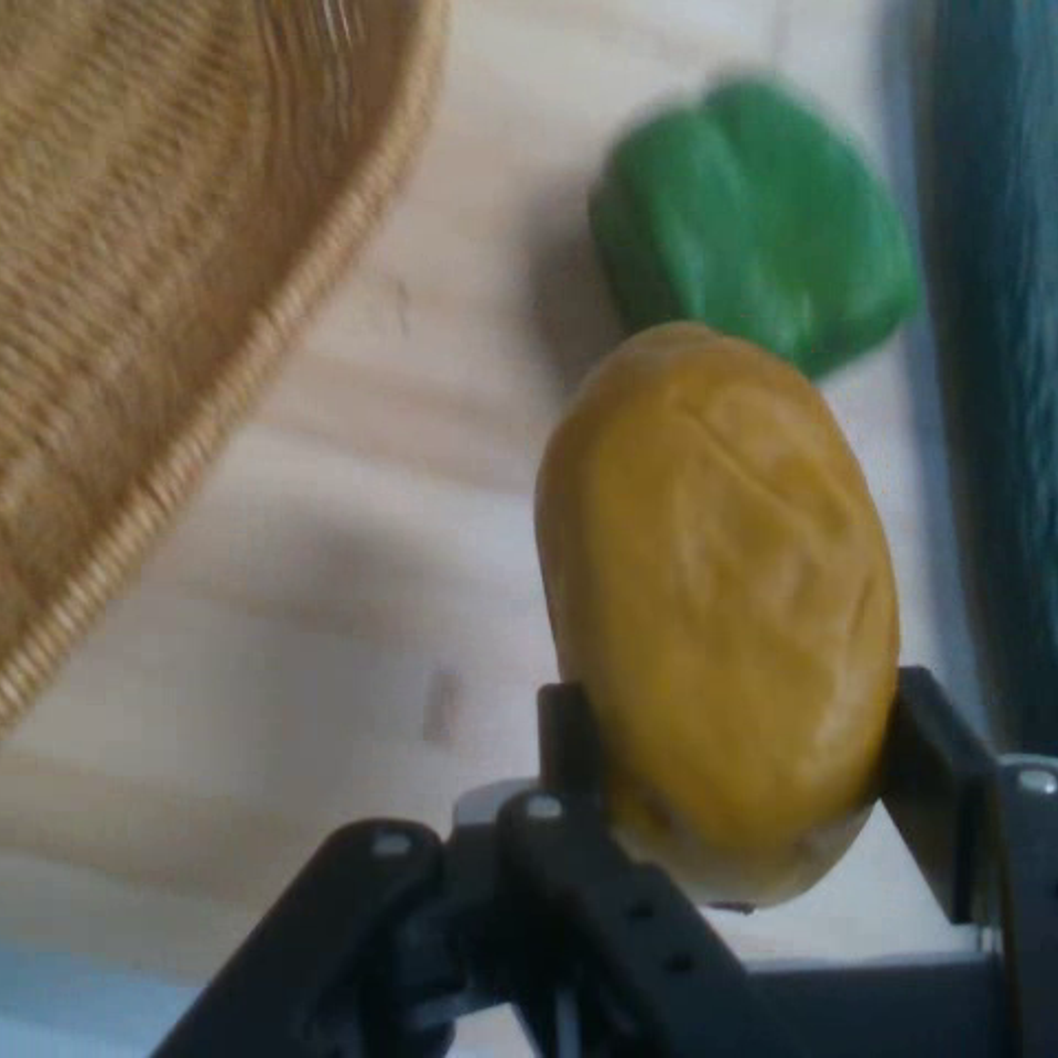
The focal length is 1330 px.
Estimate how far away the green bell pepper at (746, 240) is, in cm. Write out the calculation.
Actual size ≈ 7.1 cm
Edge pixels: (613, 303), (879, 179)
Size in the image = √((879 − 613)² + (303 − 179)²) = 293 px
Depth = focal length × actual size / size in the image = 1330 × 7.1 / 293 = 32.2 cm
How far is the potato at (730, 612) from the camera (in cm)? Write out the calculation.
Actual size ≈ 4.5 cm
Edge pixels: (555, 648), (896, 579)
Size in the image = √((896 − 555)² + (648 − 579)²) = 348 px
Depth = focal length × actual size / size in the image = 1330 × 4.5 / 348 = 17.2 cm
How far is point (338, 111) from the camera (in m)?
0.350
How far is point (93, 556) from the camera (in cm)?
26.4
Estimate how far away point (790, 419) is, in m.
0.178
